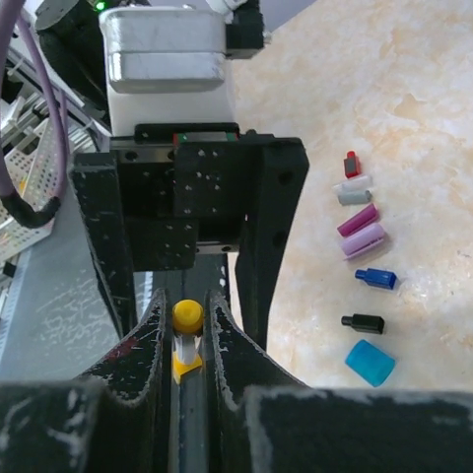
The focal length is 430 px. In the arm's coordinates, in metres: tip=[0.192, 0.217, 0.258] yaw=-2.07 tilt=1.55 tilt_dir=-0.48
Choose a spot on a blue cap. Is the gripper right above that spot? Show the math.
Blue cap: at (371, 362)
Going straight down, the gripper lands at: (400, 440)
Error right in the image ≈ -0.003 m
Error up in the image ≈ 0.056 m
Image right, in the arm's axes = (cos(yaw), sin(yaw)) = (cos(-2.07), sin(-2.07)) = (-0.479, -0.878)
Image up, in the arm's axes = (-sin(yaw), cos(yaw)) = (0.878, -0.479)
Move = error right × image right + error up × image up = -0.003 × (-0.479, -0.878) + 0.056 × (0.878, -0.479) = (0.051, -0.024) m
Goal = tip + move = (0.192, 0.217) + (0.051, -0.024) = (0.243, 0.193) m
Length of the move = √(0.051² + (-0.024)²) = 0.056 m
Lined up (within 0.02 m)? 0.056 ≥ 0.02, so no
